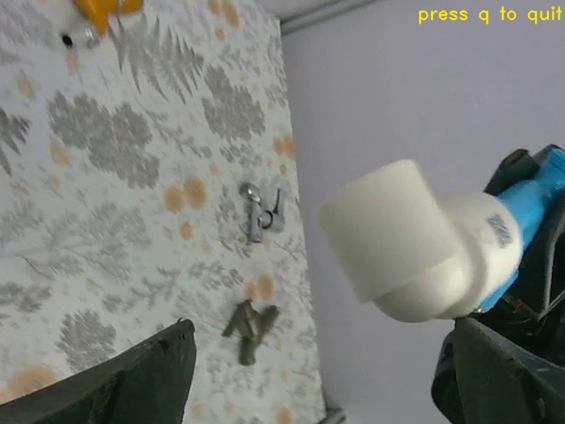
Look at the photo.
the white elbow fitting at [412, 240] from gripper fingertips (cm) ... 4.4
